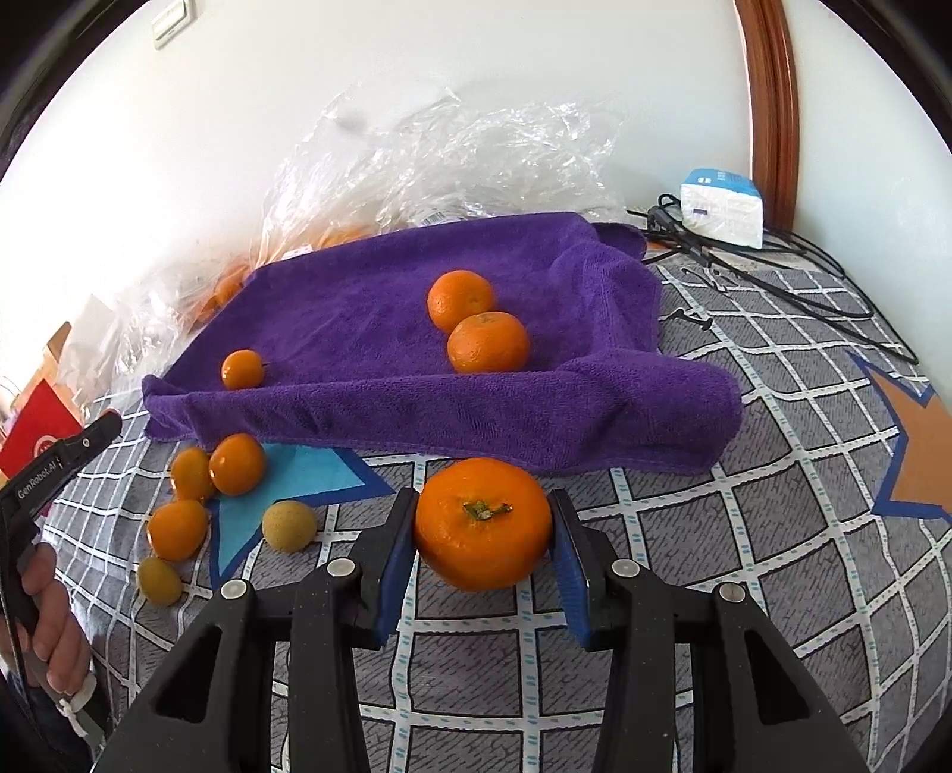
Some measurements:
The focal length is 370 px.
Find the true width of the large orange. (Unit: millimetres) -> roughly 38 mm
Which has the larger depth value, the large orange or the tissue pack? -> the tissue pack
